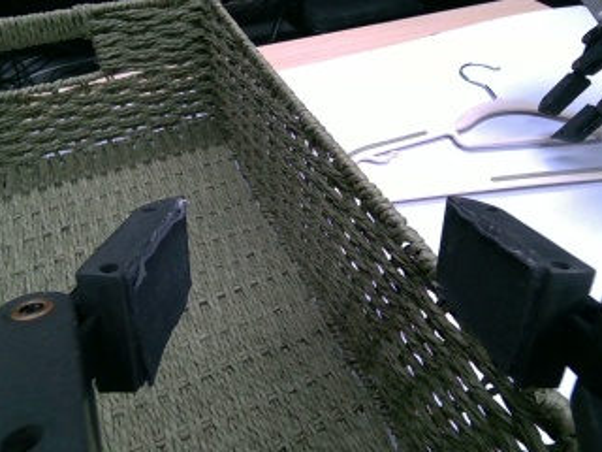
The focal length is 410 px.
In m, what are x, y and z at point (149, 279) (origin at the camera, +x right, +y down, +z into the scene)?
(-0.030, 0.011, 0.080)

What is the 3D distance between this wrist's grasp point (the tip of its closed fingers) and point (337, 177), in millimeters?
91

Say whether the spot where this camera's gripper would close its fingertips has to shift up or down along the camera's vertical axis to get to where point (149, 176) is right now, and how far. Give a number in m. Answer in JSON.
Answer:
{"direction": "up", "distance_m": 0.037}

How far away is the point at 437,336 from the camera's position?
6.26 inches

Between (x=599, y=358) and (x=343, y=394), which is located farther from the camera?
(x=343, y=394)

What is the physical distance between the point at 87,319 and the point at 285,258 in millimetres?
217

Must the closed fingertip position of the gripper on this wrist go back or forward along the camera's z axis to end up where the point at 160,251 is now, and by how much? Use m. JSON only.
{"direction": "back", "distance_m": 0.022}

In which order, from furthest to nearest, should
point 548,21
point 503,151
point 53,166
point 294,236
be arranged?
point 548,21
point 503,151
point 53,166
point 294,236

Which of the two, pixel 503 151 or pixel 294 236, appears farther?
pixel 503 151

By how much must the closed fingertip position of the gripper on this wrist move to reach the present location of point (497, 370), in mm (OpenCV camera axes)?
(63, 52, 27)

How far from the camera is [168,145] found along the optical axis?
14.09 inches

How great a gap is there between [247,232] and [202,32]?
0.166 meters

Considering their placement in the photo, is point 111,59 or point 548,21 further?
point 548,21

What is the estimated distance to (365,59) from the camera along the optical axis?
1.618 ft

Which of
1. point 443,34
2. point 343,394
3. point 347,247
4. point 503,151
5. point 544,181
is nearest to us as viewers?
point 347,247

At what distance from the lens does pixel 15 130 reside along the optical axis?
1.016 feet

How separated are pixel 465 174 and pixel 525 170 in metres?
0.058

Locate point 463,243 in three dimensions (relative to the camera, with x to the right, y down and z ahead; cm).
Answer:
(3.8, 0.4, 9.7)

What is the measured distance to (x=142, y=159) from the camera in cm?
34.5

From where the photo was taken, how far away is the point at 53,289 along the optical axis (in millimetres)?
258

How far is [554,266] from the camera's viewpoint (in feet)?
0.247

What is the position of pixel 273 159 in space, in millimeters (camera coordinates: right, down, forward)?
(-18, -44, 269)

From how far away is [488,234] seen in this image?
0.291ft

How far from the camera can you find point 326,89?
0.445 meters

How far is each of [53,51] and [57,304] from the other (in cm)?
157.5

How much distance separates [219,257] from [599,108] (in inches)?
13.00

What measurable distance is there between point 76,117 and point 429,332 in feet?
1.021
